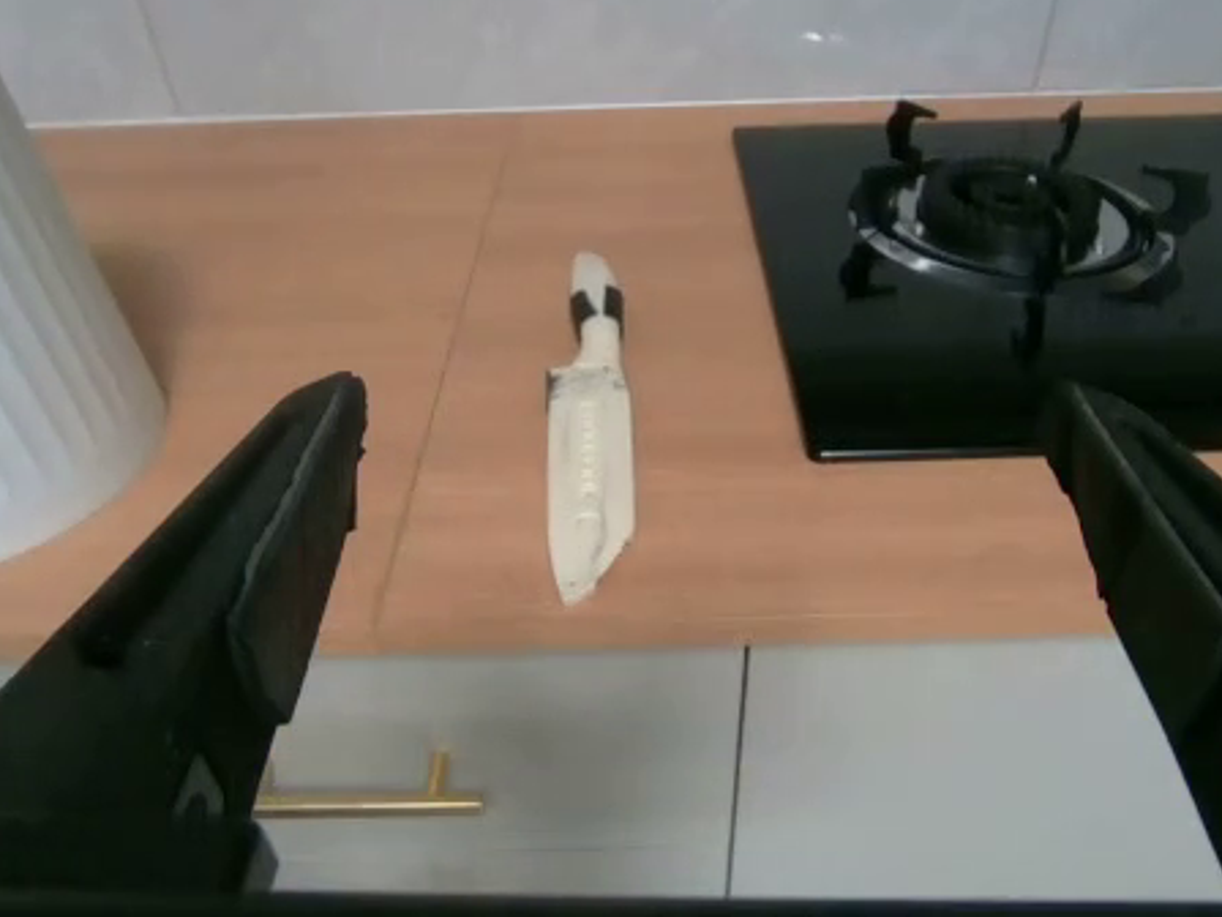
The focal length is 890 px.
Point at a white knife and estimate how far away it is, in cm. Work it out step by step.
Location: (587, 388)
Edges: (549, 428), (631, 428)
Apparent size = 631 − 549 = 82 px
Real size ≈ 4.1 cm
Distance from the camera = focal length × real size / apparent size = 890 × 4.1 / 82 = 44.5 cm
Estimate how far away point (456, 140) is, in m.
0.73
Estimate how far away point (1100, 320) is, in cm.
51.3
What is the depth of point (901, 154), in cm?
66.9
